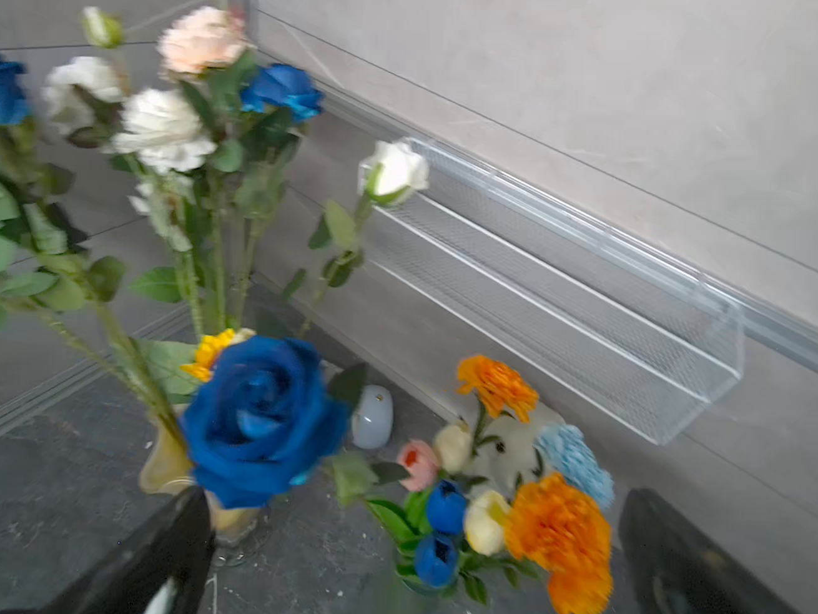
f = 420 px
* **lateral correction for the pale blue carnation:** Right.
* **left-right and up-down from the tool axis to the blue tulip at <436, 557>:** Right by 7 millimetres and down by 226 millimetres.
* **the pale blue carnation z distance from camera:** 339 millimetres.
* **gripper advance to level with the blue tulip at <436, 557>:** 122 millimetres.
